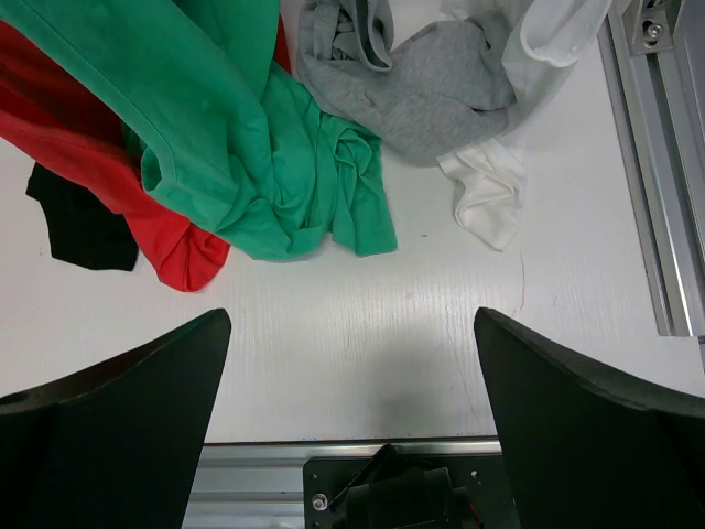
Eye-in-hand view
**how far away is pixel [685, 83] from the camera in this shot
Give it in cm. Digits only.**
37.6

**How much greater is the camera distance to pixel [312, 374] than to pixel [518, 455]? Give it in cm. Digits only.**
29.2

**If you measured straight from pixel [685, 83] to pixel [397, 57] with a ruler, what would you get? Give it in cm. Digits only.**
25.5

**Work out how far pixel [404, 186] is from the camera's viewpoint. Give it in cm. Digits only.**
41.9

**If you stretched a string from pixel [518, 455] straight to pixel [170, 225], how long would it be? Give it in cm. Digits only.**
37.1

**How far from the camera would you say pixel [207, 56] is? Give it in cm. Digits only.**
27.6

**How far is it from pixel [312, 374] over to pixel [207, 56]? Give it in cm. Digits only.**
27.5

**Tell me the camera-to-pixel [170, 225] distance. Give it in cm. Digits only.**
40.1

